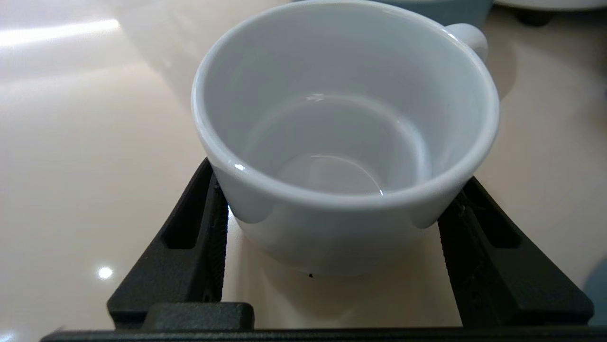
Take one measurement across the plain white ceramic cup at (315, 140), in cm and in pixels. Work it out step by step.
True span: about 7.1 cm
Endpoints: (211, 163), (498, 101)
Span in pixels = sqrt((498 - 211)^2 + (163 - 101)^2) = 294 px
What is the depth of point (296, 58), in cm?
11.0
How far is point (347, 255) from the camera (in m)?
0.081
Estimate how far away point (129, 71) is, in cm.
22.4
